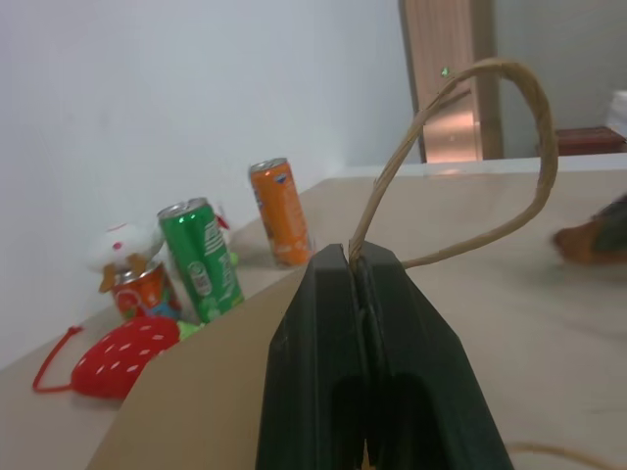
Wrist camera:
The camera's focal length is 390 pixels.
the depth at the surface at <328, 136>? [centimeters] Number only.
91.2
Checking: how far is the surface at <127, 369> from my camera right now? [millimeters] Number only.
349
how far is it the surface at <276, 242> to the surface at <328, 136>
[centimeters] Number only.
46.7
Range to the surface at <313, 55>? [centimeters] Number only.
86.1
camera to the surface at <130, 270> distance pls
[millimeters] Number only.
420
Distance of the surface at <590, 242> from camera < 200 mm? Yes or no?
No
